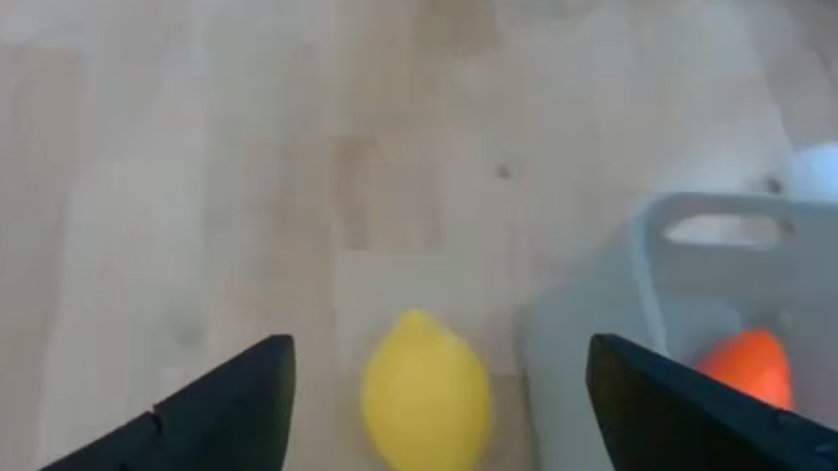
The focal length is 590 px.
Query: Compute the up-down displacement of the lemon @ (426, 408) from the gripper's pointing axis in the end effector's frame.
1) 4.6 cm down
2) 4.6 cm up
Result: 1
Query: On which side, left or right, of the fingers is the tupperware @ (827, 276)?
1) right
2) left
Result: 1
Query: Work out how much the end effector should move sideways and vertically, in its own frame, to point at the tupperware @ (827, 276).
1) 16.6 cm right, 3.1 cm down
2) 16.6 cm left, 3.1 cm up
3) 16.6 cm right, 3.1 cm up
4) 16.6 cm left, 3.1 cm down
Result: 1
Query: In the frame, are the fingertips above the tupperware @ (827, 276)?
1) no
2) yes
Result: 1
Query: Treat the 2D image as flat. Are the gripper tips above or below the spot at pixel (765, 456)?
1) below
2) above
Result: 2
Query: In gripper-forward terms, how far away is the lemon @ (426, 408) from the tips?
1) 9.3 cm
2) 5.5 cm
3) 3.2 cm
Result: 2
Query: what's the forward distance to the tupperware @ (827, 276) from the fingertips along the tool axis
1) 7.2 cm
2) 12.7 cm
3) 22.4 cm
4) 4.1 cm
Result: 2
